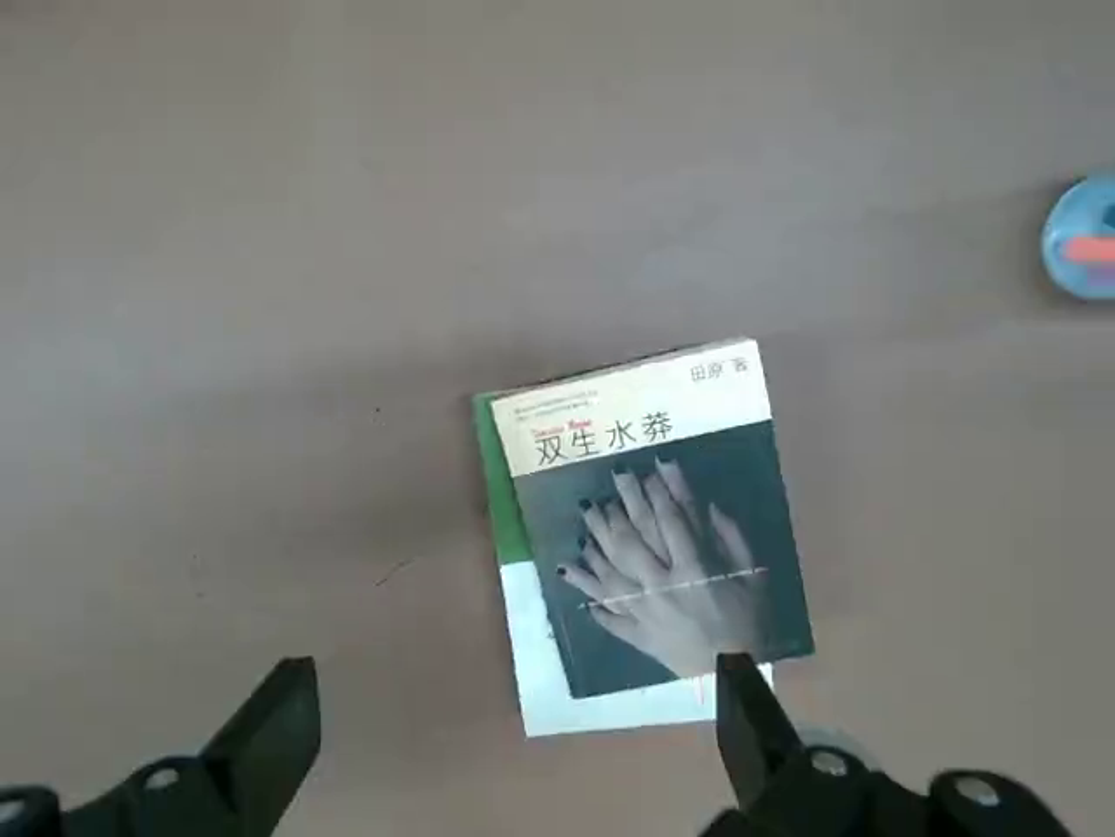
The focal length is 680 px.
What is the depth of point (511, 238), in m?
0.458
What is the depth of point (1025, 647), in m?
0.494
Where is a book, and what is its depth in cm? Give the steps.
Position in the image: (640, 513)
Edges: (501, 571), (788, 517)
Size in the image = √((788 − 501)² + (571 − 517)²) = 292 px
True size ≈ 19.0 cm
Distance from the camera = focal length × true size ÷ size in the image = 680 × 19.0 ÷ 292 = 44.2 cm
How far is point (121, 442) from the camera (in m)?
0.481
